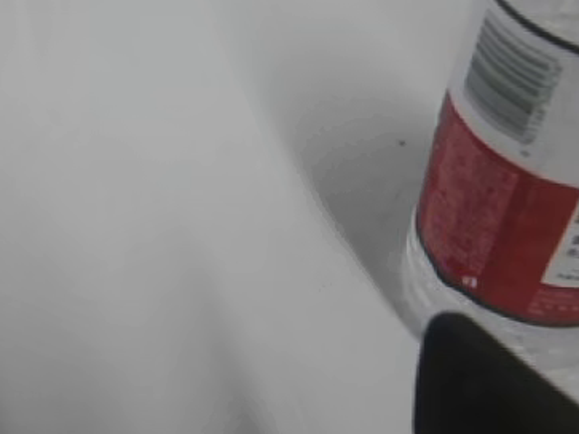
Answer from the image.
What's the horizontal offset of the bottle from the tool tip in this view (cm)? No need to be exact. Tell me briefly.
Around 8 cm to the right.

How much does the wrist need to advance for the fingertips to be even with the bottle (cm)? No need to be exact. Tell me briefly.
6 cm or so.

